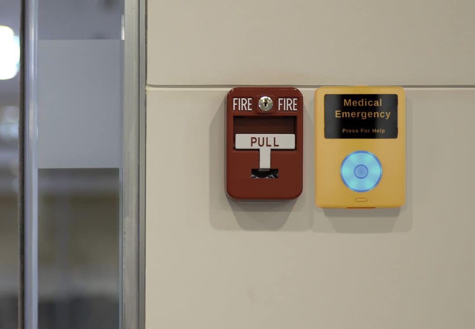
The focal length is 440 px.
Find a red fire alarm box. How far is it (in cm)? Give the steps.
Position in the image: (264, 143)
Opposite edges: (263, 199), (264, 87)
Span in the image = √((264 − 263)² + (199 − 87)²) = 112 px
True span ≈ 13.2 cm
Distance from the camera = focal length × true span ÷ span in the image = 440 × 13.2 ÷ 112 = 51.9 cm
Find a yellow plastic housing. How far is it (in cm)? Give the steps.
Position in the image: (345, 146)
Opposite edges: (356, 86), (362, 207)
Span in the image = √((362 − 356)² + (207 − 86)²) = 121 px
True span ≈ 14.6 cm
Distance from the camera = focal length × true span ÷ span in the image = 440 × 14.6 ÷ 121 = 53.1 cm
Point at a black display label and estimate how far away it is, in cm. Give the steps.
Position in the image: (361, 115)
Opposite edges: (325, 115), (397, 115)
Span in the image = 397 − 325 = 72 px
True span ≈ 8.7 cm
Distance from the camera = focal length × true span ÷ span in the image = 440 × 8.7 ÷ 72 = 53.2 cm
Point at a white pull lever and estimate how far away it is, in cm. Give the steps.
Position in the image: (265, 145)
Opposite edges: (235, 145), (295, 144)
Span in the image = √((295 − 235)² + (145 − 144)²) = 60 px
True span ≈ 7.0 cm
Distance from the camera = focal length × true span ÷ span in the image = 440 × 7.0 ÷ 60 = 51.3 cm
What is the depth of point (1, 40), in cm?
57.4
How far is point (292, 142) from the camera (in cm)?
51.3
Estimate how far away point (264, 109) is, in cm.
51.0
